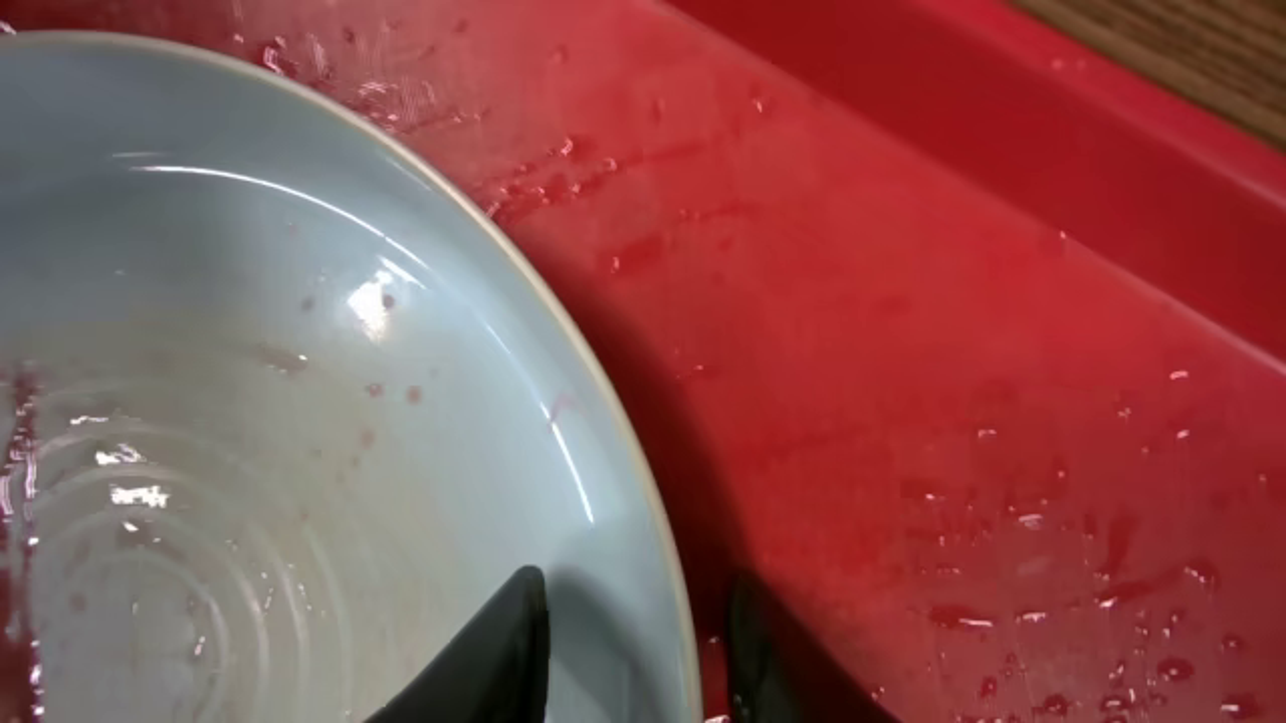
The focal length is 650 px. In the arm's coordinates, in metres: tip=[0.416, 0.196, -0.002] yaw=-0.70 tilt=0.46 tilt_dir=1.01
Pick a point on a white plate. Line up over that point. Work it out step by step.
White plate: pixel (288, 511)
Spot straight below the gripper: (635, 598)
Offset right in the picture ≈ -0.056 m
Offset up in the picture ≈ 0.010 m
Picture right, in the arm's axes = (cos(yaw), sin(yaw)) = (cos(-0.70), sin(-0.70)) = (0.765, -0.644)
Picture up, in the arm's axes = (-sin(yaw), cos(yaw)) = (0.644, 0.765)
Move = offset right × picture right + offset up × picture up = -0.056 × (0.765, -0.644) + 0.010 × (0.644, 0.765) = (-0.036, 0.044) m
New position = tip + move = (0.416, 0.196) + (-0.036, 0.044) = (0.380, 0.240) m
Distance to move = √((-0.036)² + 0.044²) = 0.057 m
Lined up to begin with (within 0.02 m)? 0.057 ≥ 0.02, so no
